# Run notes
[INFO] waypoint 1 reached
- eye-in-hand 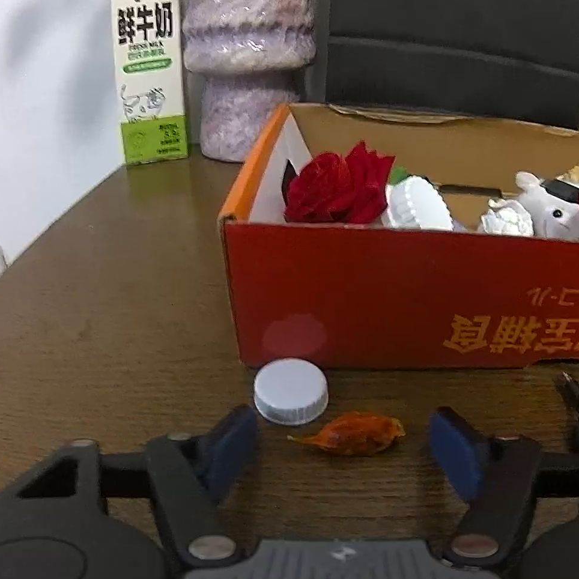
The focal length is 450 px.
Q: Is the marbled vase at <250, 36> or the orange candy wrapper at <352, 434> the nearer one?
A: Out of the marbled vase at <250, 36> and the orange candy wrapper at <352, 434>, closest to the camera is the orange candy wrapper.
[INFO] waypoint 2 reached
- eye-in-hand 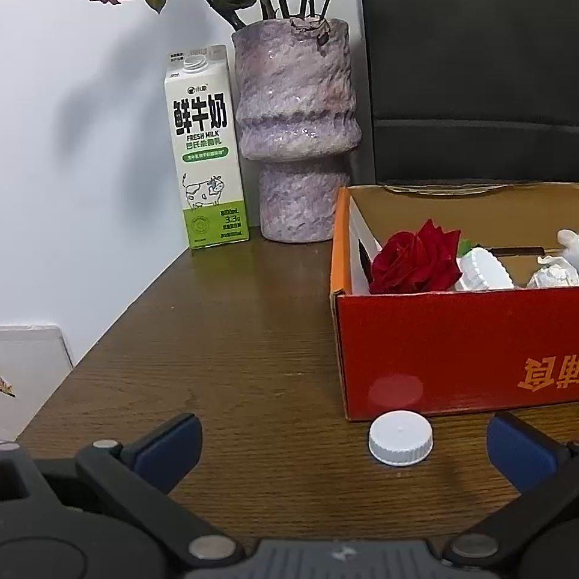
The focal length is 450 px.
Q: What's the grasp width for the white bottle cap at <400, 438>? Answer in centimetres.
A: The real-world width of the white bottle cap at <400, 438> is close to 2.9 cm.
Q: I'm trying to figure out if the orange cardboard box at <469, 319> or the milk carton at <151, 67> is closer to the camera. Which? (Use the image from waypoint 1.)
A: Comparing the orange cardboard box at <469, 319> with the milk carton at <151, 67>, the nearer to the camera is the orange cardboard box.
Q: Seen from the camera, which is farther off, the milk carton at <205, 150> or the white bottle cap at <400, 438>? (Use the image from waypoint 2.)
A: Between the milk carton at <205, 150> and the white bottle cap at <400, 438>, the object deeper in the scene is the milk carton.
